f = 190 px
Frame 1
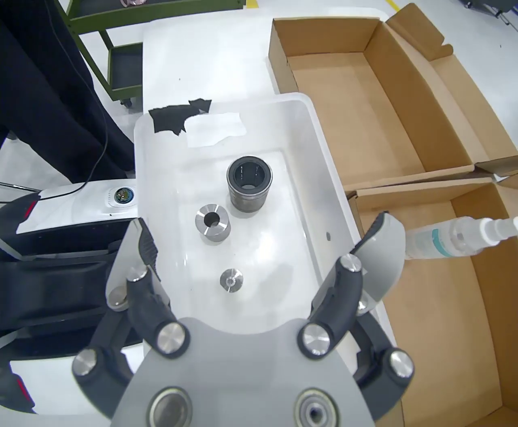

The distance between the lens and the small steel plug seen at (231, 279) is 24.1 cm.
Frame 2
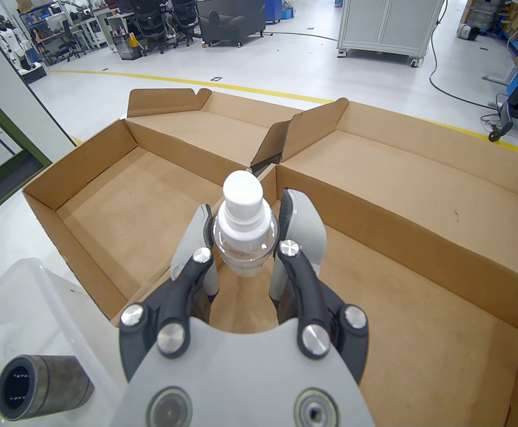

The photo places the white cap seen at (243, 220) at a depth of 8.9 cm.
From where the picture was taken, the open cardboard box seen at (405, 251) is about 19.6 cm away.
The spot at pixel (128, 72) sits 293.5 cm from the camera.
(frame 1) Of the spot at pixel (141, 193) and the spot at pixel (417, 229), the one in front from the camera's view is the spot at pixel (141, 193).
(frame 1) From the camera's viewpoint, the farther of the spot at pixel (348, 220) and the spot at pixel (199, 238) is the spot at pixel (199, 238).
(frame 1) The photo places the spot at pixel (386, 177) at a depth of 28.8 cm.
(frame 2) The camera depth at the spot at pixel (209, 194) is 30.9 cm.
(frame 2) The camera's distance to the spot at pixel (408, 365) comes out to 16.0 cm.
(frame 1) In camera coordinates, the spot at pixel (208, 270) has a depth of 25.1 cm.
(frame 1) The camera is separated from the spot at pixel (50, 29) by 36.7 cm.
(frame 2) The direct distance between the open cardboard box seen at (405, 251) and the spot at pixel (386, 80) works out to 216.7 cm.
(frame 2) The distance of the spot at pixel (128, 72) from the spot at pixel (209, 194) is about 385.3 cm.
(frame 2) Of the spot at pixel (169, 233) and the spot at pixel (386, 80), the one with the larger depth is the spot at pixel (386, 80).
